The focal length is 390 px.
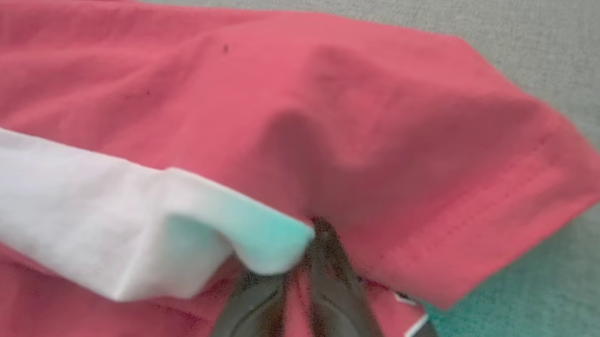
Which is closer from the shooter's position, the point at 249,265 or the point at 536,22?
the point at 249,265

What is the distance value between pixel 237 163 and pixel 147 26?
0.08m

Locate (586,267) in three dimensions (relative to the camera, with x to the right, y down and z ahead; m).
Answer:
(0.077, 0.027, 0.102)

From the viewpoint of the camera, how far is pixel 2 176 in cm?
10.1

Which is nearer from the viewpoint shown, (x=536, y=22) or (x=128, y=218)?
(x=128, y=218)

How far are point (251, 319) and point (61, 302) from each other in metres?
0.06

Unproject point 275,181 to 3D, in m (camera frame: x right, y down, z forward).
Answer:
(-0.005, 0.003, 0.081)

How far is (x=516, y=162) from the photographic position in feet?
0.30

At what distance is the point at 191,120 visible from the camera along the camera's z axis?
0.307ft

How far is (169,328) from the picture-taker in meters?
0.09

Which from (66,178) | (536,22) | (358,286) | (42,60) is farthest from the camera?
(536,22)

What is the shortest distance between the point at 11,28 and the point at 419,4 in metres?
0.17

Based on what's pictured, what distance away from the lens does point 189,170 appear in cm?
8.1

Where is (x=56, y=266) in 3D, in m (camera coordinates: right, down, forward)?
(-0.058, 0.023, 0.089)

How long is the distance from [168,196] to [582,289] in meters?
0.10

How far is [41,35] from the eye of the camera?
13.4cm

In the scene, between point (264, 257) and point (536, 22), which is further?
point (536, 22)

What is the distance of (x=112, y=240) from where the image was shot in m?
0.09

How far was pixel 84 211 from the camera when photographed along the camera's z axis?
0.09m

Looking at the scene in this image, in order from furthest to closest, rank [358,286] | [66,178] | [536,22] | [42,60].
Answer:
[536,22]
[42,60]
[66,178]
[358,286]

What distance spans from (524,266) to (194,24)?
12.2 centimetres

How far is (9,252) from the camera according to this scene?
0.310 feet

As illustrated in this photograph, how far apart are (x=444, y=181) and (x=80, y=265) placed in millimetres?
87
